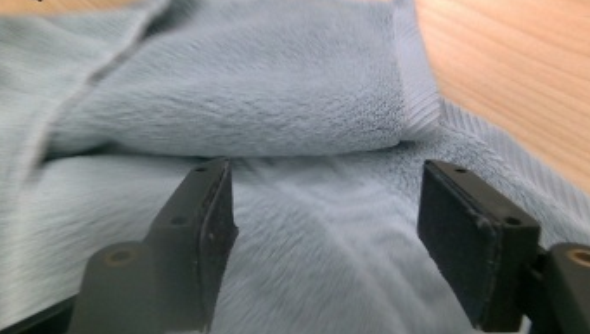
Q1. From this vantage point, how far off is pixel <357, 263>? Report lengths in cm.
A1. The camera is 13.0 centimeters from pixel <357, 263>.

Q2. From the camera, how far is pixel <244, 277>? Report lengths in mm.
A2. The camera is 133 millimeters from pixel <244, 277>.

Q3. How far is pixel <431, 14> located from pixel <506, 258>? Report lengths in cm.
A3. My estimate is 17.9 centimeters.

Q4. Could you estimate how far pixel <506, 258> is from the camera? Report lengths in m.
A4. 0.069 meters.

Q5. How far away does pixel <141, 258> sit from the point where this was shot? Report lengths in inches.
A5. About 2.6 inches from the camera.

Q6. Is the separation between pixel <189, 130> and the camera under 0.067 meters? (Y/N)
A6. N

